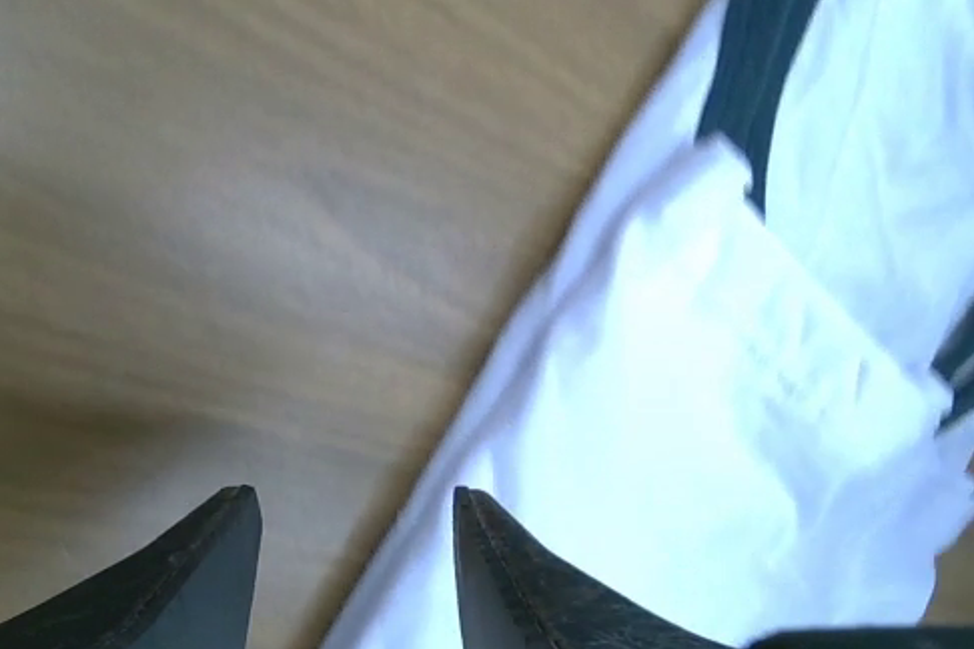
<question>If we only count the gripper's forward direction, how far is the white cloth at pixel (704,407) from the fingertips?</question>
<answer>6.8 cm.</answer>
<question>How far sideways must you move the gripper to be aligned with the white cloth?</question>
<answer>10.1 cm right.</answer>
